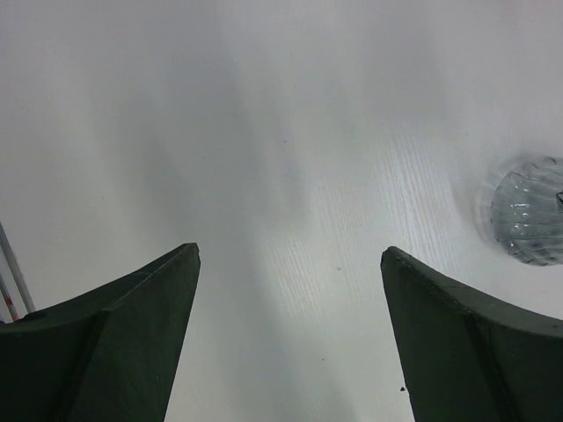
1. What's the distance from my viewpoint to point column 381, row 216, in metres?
0.344 metres
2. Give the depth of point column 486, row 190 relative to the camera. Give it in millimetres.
351 millimetres
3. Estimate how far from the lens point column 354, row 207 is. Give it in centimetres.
34.1 centimetres
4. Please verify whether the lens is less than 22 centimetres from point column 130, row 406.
yes
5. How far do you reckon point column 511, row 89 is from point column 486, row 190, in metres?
0.104 metres
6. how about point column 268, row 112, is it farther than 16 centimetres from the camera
yes
